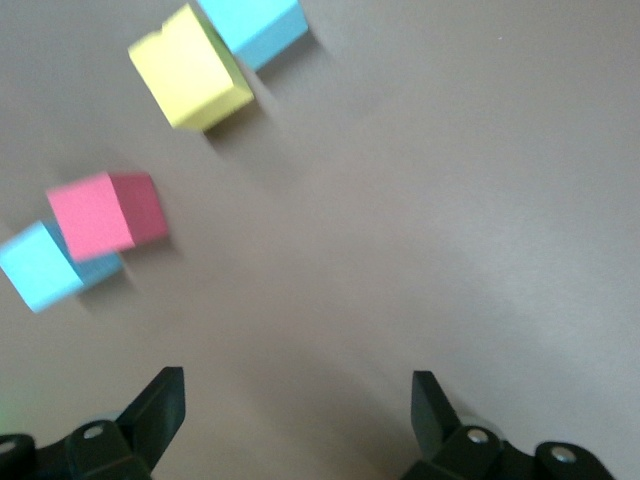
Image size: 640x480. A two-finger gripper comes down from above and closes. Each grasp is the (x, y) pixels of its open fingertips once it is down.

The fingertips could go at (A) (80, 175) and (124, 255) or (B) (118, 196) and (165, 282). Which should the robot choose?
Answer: A

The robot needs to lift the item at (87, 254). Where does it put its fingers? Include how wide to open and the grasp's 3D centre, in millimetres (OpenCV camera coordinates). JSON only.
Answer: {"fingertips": [[93, 166], [132, 257]], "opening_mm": 87, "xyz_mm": [-190, -28, 349]}

